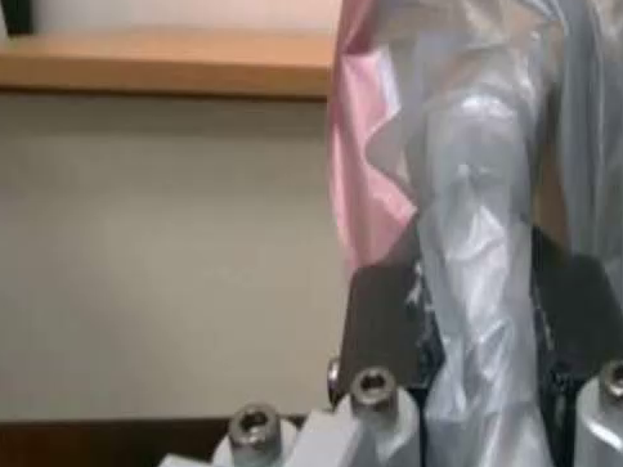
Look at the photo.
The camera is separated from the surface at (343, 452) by 86 millimeters.
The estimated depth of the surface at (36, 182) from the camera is 385 millimeters.
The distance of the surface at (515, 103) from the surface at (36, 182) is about 319 millimeters.
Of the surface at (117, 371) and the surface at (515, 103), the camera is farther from the surface at (117, 371).
